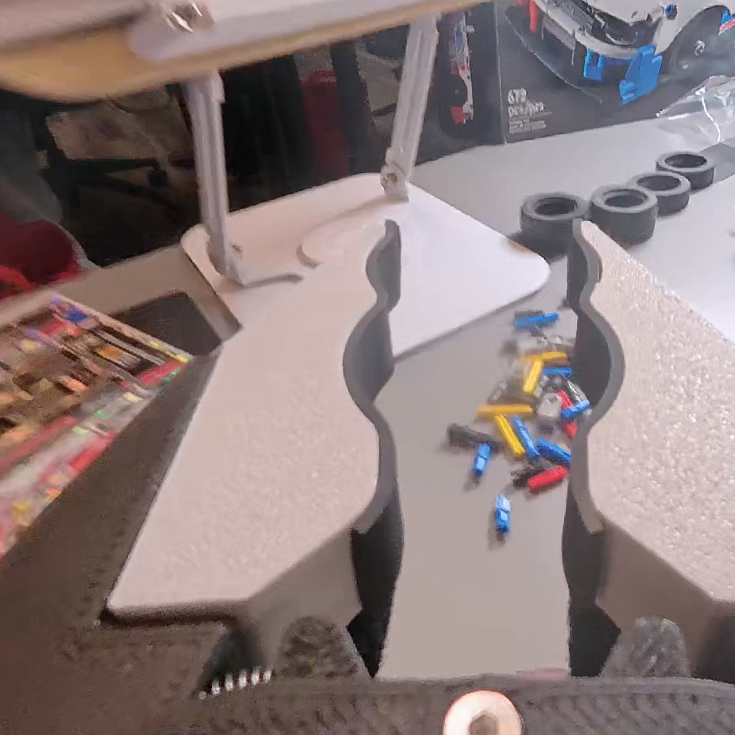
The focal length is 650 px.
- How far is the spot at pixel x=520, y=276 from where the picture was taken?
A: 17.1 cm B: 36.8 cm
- B: 36.8 cm
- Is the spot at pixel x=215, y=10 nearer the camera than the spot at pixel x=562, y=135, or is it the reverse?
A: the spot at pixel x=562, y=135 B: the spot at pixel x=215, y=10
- B: the spot at pixel x=215, y=10
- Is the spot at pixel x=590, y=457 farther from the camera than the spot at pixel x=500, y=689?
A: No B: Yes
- B: Yes
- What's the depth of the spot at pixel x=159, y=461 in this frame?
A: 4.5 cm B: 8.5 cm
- B: 8.5 cm
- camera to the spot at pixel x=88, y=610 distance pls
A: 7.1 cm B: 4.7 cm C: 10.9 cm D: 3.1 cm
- A: 7.1 cm
